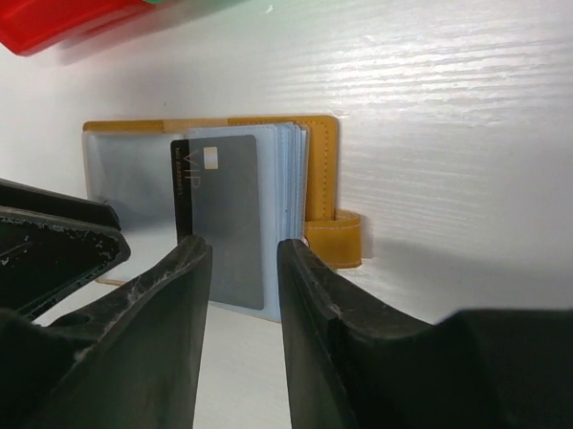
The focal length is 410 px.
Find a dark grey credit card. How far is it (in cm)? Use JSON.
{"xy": [214, 161], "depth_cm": 21.0}
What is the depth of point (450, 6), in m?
0.156
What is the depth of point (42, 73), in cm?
30.4
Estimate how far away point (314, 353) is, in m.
0.076
